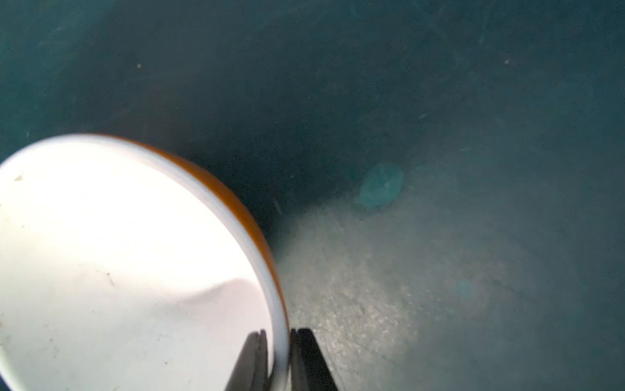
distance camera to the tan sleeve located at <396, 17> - Can't see any tan sleeve.
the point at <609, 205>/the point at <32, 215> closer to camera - The point at <32, 215>.
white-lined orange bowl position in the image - <109, 283>
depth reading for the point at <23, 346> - 97 millimeters.
